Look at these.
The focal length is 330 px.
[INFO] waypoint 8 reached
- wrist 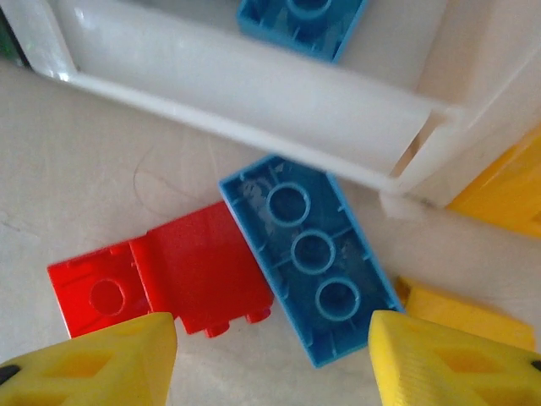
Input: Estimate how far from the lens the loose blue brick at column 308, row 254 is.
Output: 105 millimetres
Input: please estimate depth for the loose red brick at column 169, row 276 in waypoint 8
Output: 110 millimetres
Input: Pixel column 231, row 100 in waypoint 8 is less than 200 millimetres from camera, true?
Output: yes
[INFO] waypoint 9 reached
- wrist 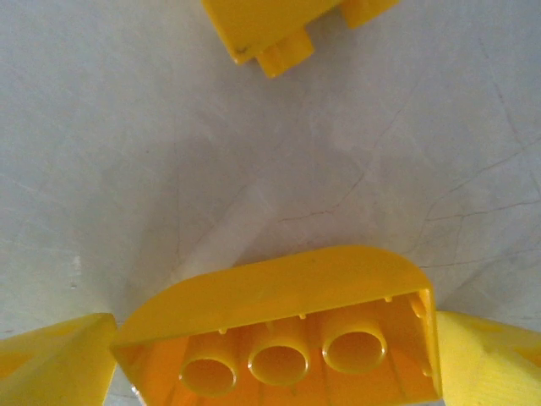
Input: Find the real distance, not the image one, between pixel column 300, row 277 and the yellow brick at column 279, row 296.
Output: 7 millimetres
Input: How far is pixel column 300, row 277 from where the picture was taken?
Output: 74 millimetres
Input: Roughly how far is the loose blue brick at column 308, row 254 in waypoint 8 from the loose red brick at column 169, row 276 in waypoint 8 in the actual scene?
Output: 47 millimetres
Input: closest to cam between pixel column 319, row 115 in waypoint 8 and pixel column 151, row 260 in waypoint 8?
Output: pixel column 319, row 115 in waypoint 8
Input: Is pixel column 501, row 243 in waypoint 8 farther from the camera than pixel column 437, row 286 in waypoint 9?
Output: yes
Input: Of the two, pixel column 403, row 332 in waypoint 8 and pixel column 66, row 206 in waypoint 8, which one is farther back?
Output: pixel column 66, row 206 in waypoint 8
